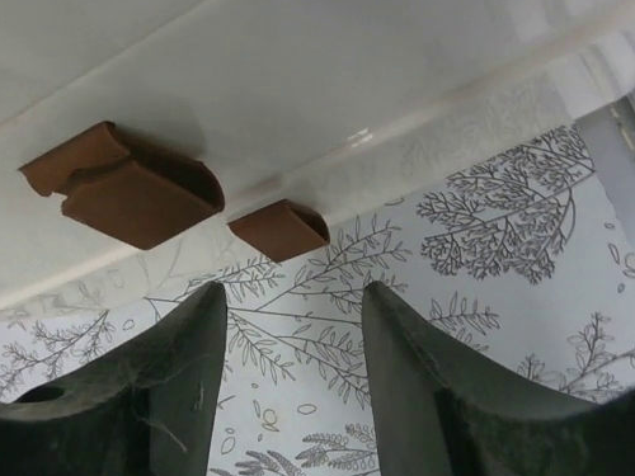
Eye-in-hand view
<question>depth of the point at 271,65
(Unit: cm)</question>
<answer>9.0 cm</answer>
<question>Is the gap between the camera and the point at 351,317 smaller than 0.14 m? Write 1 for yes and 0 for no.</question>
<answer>0</answer>
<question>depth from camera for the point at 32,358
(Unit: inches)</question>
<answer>10.5 in</answer>
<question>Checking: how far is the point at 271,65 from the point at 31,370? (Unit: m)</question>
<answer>0.241 m</answer>
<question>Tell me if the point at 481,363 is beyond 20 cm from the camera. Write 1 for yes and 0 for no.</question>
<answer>0</answer>
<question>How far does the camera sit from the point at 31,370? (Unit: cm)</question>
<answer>26.7 cm</answer>
